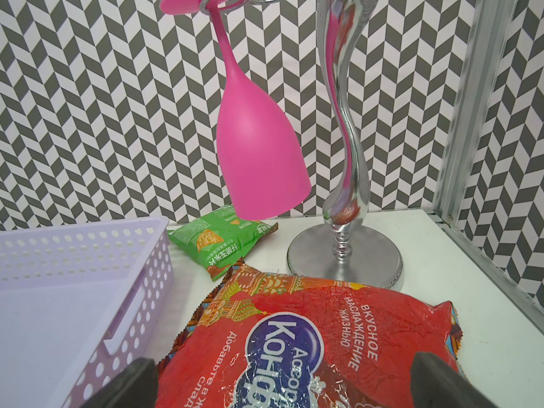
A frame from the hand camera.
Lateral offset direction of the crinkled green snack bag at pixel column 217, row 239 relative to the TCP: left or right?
Pretty sure it's left.
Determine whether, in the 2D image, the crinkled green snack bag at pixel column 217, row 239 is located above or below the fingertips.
The crinkled green snack bag at pixel column 217, row 239 appears above the fingertips in the 2D image.
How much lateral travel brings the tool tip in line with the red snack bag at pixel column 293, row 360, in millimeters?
Roughly 17mm right.
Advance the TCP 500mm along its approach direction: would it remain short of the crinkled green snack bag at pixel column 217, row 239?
Nope
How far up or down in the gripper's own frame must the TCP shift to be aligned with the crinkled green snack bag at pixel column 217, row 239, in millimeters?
The gripper should go 107mm down.
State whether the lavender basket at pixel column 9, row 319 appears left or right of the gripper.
Hmm, left.
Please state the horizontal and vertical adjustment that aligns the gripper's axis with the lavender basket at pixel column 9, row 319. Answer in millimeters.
Move the gripper 307mm left and 153mm down.
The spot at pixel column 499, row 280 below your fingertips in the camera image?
Nope.
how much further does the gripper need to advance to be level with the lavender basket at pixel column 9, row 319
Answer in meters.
Roughly 0.160m ahead of the tips.
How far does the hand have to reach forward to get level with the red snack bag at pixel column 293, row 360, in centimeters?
6.7cm more.
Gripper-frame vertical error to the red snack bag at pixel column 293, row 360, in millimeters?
Move 89mm down.
